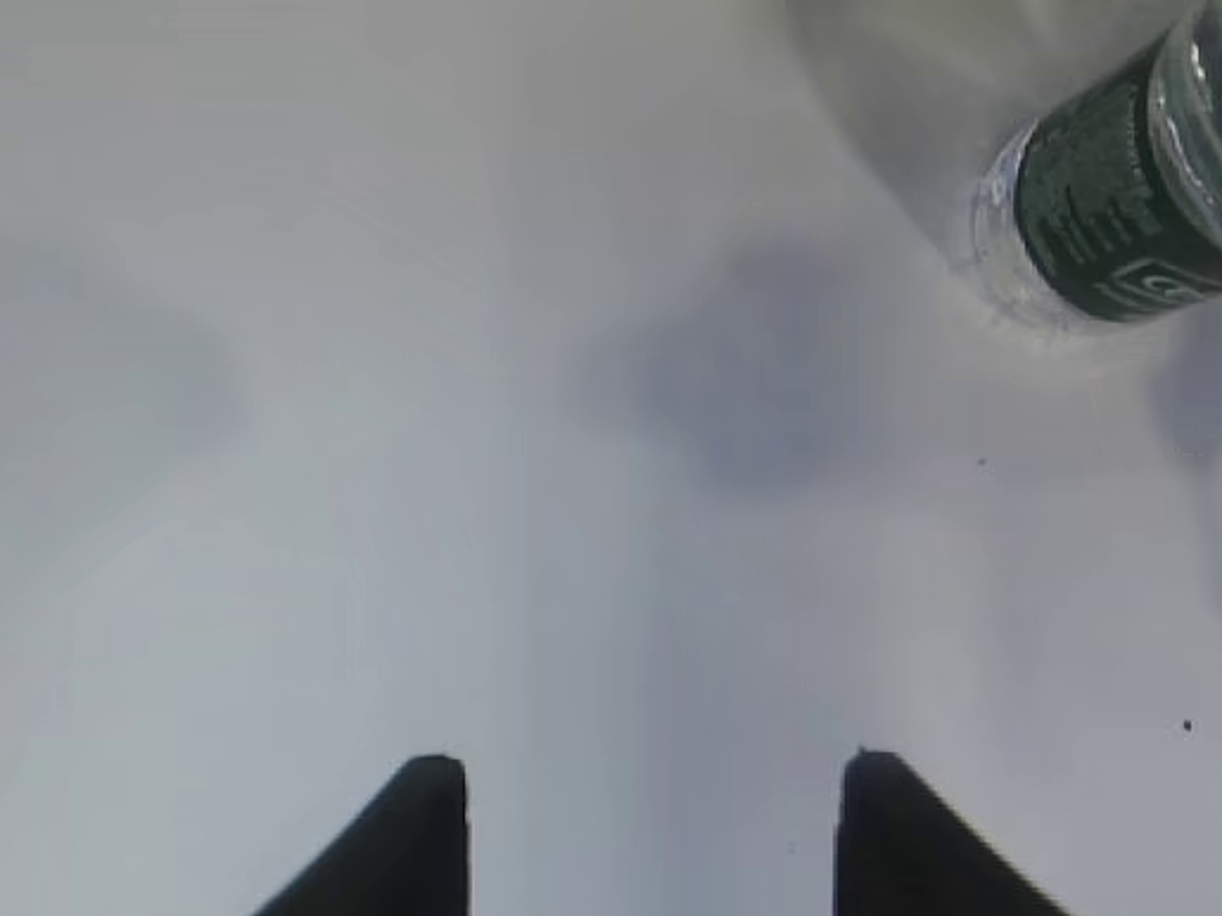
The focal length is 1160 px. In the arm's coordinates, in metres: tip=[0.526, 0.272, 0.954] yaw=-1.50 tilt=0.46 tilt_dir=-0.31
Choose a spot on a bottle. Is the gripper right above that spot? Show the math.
Bottle: at (1180, 169)
Spot straight below the gripper: (518, 696)
Error right in the image ≈ 0.124 m
Error up in the image ≈ 0.112 m
Image right, in the arm's axes = (cos(yaw), sin(yaw)) = (cos(-1.50), sin(-1.50)) = (0.071, -0.997)
Image up, in the arm's axes = (-sin(yaw), cos(yaw)) = (0.997, 0.071)
Move = error right × image right + error up × image up = 0.124 × (0.071, -0.997) + 0.112 × (0.997, 0.071) = (0.120, -0.116) m
Goal = tip + move = (0.526, 0.272) + (0.120, -0.116) = (0.646, 0.156) m
Length of the move = √(0.120² + (-0.116)²) = 0.167 m
Lined up (within 0.02 m)? 0.167 ≥ 0.02, so no
